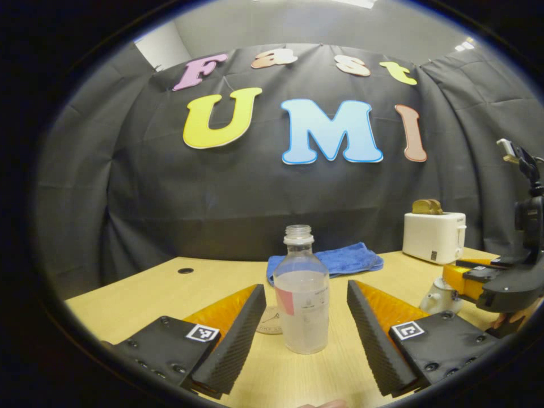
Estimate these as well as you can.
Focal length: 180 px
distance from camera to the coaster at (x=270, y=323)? approximately 25.7 cm
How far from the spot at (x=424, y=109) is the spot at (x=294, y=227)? approximately 97.5 cm
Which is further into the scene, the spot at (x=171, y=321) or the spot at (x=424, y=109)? the spot at (x=424, y=109)
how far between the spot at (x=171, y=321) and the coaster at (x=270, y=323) approximately 25.7 cm
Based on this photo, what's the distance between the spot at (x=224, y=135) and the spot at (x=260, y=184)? approximately 27.2 cm
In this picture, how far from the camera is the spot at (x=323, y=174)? approximately 58.8 cm
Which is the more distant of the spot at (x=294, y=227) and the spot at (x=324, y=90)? the spot at (x=324, y=90)
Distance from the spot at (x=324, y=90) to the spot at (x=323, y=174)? approximately 43.1 cm
